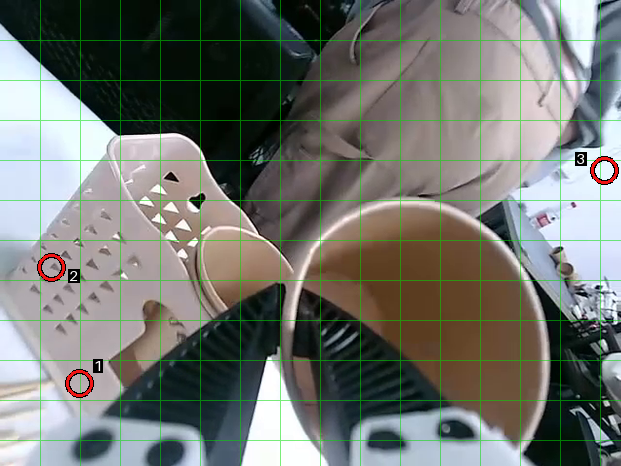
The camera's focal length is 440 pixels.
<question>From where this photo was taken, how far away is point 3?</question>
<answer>The distance from the camera to point 3 is 227.9 cm.</answer>
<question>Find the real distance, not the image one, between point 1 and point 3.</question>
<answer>A straight line from point 1 to point 3 would be 260.9 cm long.</answer>
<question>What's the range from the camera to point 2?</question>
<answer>From the lens, point 2 is about 28.3 cm away.</answer>
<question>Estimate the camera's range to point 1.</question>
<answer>The camera's distance to point 1 comes out to 30.5 cm.</answer>
